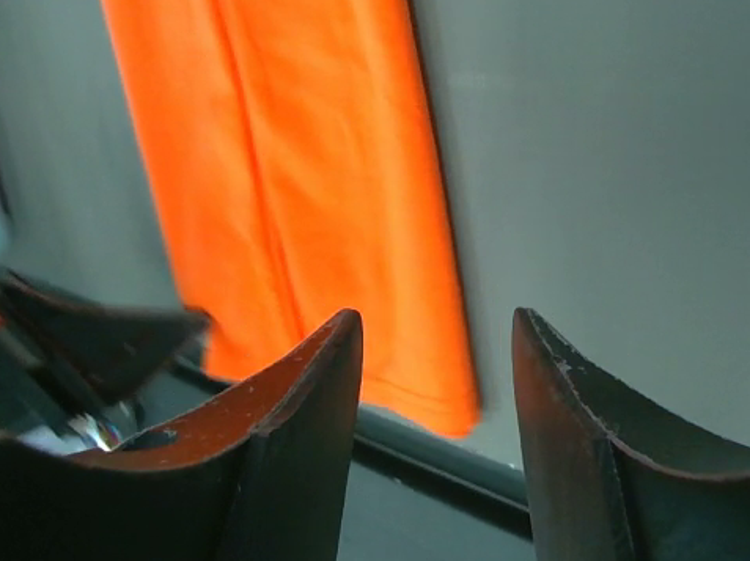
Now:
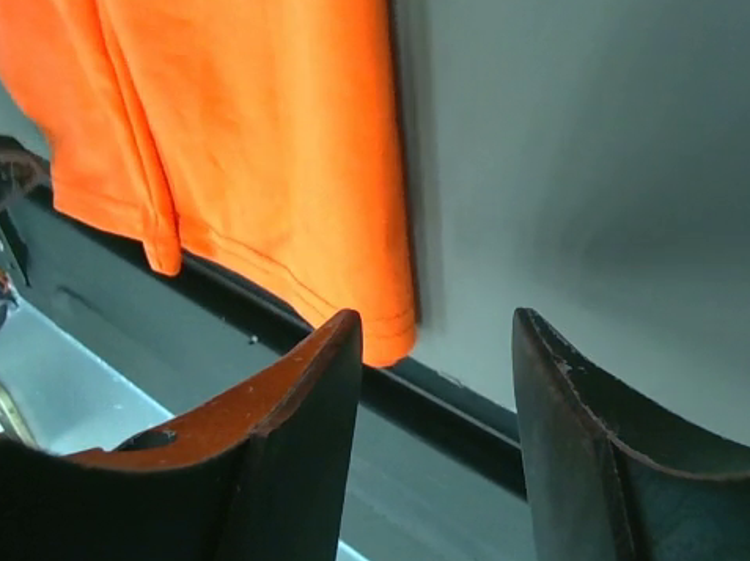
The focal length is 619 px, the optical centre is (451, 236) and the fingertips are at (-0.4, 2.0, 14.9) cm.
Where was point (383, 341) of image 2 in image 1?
[449, 416]
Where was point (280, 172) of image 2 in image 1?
[385, 316]
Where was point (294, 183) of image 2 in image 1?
[394, 320]
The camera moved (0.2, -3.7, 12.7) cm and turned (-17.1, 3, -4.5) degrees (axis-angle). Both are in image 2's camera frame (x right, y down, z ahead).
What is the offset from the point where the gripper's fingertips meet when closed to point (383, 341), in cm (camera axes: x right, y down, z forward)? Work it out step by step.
Match in image 1: (449, 416)
Lens distortion: small
With the camera's turn undone = (449, 416) rotated by (17.1, -3, 4.5) degrees = (411, 225)
Shift in y = 225 - 341 = -116 px
Pixels from centre = 225 - 236 = -11 px
Depth = (focal length * move down - pixels from centre * move ahead) / shift = (619 * (-3.7) - (-11) * 12.7) / (-116) = (-2290.3 - (-139.7)) / (-116) = -2150.6 / (-116) = 18.5 cm
Right of the camera = (x - centre x) * depth / focal length = (383 - 451) * 18.5 / 619 = -2.0 cm
Down from the camera = (y - centre y) * depth / focal length = (341 - 236) * 18.5 / 619 = 3.1 cm
Offset = (right, down, depth) - fingertips = (-2.0, 3.1, 18.5) - (-0.4, 2.0, 14.9) = (-1.6, 1.1, 3.6) cm
If I closed now, would that point be between the fingertips? no
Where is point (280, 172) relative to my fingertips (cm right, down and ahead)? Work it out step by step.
Match in image 1: (385, 316)
Lens distortion: small
With the camera's turn undone = (385, 316) rotated by (17.1, -3, 4.5) degrees = (352, 123)
Shift in x = 352 - 280 = 72 px
Pixels from centre = 352 - 451 = -99 px
Depth = (focal length * move right - pixels from centre * move ahead) / shift = (619 * 0.2 - (-99) * 12.7) / 72 = (123.8 - (-1257.3)) / 72 = 1381.1 / 72 = 19.2 cm
Right of the camera = (x - centre x) * depth / focal length = (280 - 451) * 19.2 / 619 = -5.3 cm
Down from the camera = (y - centre y) * depth / focal length = (172 - 236) * 19.2 / 619 = -2.0 cm
Offset = (right, down, depth) - fingertips = (-5.3, -2.0, 19.2) - (-0.4, 2.0, 14.9) = (-4.9, -4.0, 4.3) cm
If I closed now, would that point be between the fingertips? no
